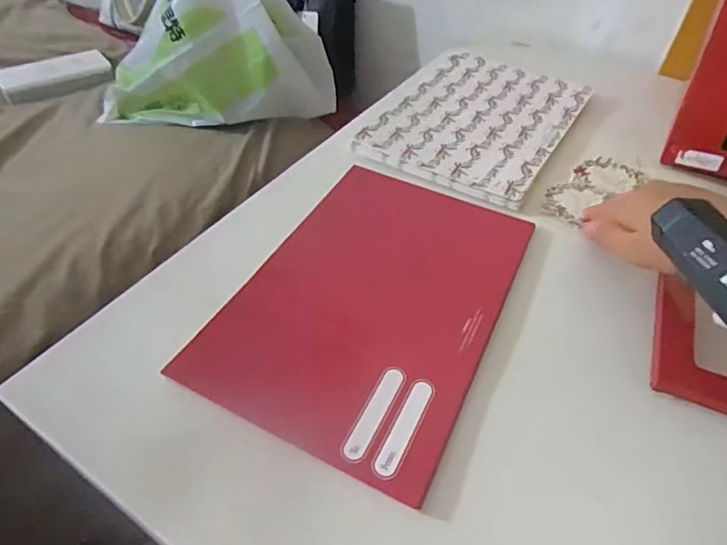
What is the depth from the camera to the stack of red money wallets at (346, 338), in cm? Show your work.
Opposite edges: (434, 190), (296, 447)
True span across the view ~ 21.7 cm
Span in pixels = sqrt((434 - 296)**2 + (447 - 190)**2) = 292 px
Focal length ~ 500 px
Depth = focal length * true span / span in pixels = 500 * 21.7 / 292 = 37.2 cm
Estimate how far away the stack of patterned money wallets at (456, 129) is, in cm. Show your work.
Opposite edges: (351, 147), (591, 90)
True span across the view ~ 26.8 cm
Span in pixels = sqrt((591 - 351)**2 + (147 - 90)**2) = 247 px
Depth = focal length * true span / span in pixels = 500 * 26.8 / 247 = 54.3 cm
